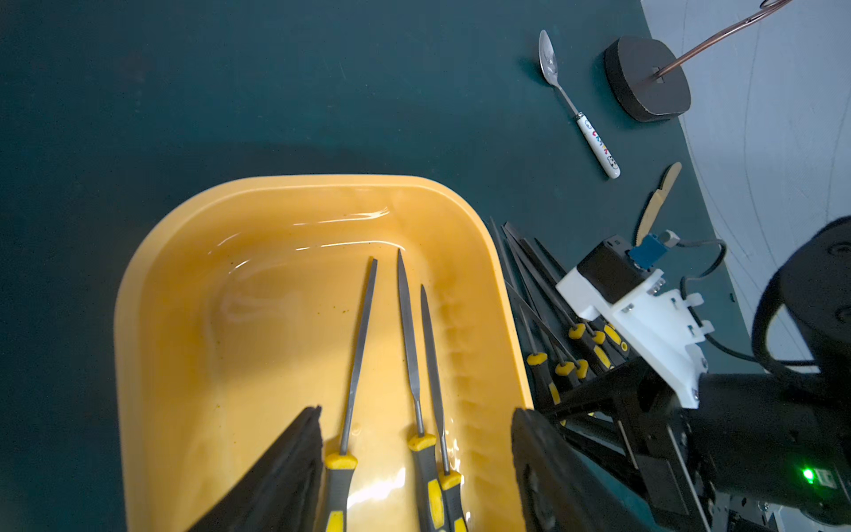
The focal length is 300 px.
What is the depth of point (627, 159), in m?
0.39
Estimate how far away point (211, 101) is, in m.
0.18
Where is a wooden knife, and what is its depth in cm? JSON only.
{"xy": [660, 194], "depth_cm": 40.5}
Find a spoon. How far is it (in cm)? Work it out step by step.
Position in the image: (545, 47)
Edge pixels: (539, 43), (612, 178)
Size in the image = sqrt((612 - 539)^2 + (178 - 43)^2) = 153 px
Actual size ≈ 16.9 cm
Distance = focal length * actual size / size in the image = 300 * 16.9 / 153 = 33.1 cm
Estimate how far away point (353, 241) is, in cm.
19.8
